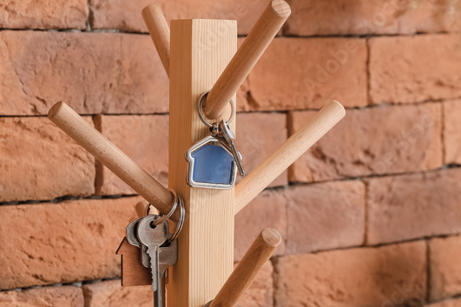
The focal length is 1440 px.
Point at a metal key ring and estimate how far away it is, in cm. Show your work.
Location: (170, 214)
Edge pixels: (168, 242), (177, 192)
Size in the image = sqrt((177 - 168)^2 + (242 - 192)^2) = 51 px
Actual size: about 3.1 cm
Distance = focal length * actual size / size in the image = 1440 * 3.1 / 51 = 87.5 cm
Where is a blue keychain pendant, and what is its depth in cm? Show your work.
Location: (211, 165)
Edge pixels: (194, 144), (229, 188)
Size in the image = sqrt((229 - 194)^2 + (188 - 144)^2) = 56 px
Actual size: about 3.5 cm
Distance = focal length * actual size / size in the image = 1440 * 3.5 / 56 = 90.0 cm
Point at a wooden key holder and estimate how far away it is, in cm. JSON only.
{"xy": [205, 264], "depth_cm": 89.8}
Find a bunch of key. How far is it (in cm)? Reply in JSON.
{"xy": [154, 258], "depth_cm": 88.2}
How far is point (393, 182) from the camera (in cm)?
125.1
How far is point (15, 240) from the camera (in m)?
1.024
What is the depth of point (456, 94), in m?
1.296
